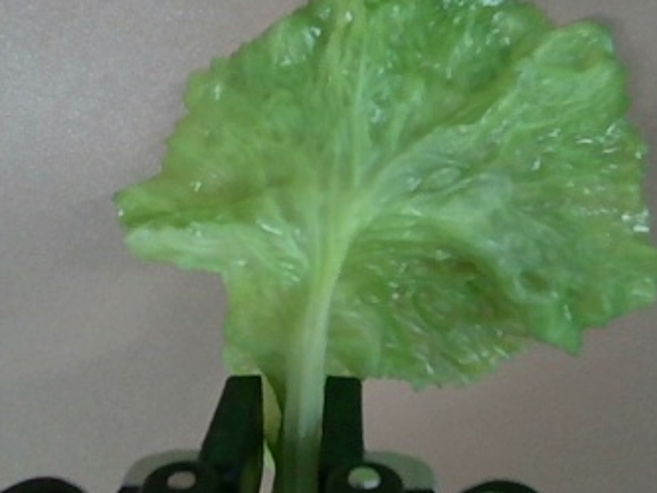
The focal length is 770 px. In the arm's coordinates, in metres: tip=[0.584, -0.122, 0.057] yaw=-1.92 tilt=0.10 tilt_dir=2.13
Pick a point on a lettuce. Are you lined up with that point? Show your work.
Lettuce: at (404, 173)
Where the gripper would land: (290, 451)
Offset right in the image ≈ 0.025 m
Offset up in the image ≈ 0.059 m
Image right, in the arm's axes = (cos(yaw), sin(yaw)) = (cos(-1.92), sin(-1.92)) = (-0.342, -0.940)
Image up, in the arm's axes = (-sin(yaw), cos(yaw)) = (0.940, -0.342)
Move = offset right · image right + offset up · image up = 0.025 · (-0.342, -0.940) + 0.059 · (0.940, -0.342) = (0.047, -0.044) m
Goal = tip + move = (0.584, -0.122) + (0.047, -0.044) = (0.631, -0.166) m
Distance to move = √(0.047² + (-0.044)²) = 0.064 m
Lined up (within 0.02 m)? 0.064 ≥ 0.02, so no
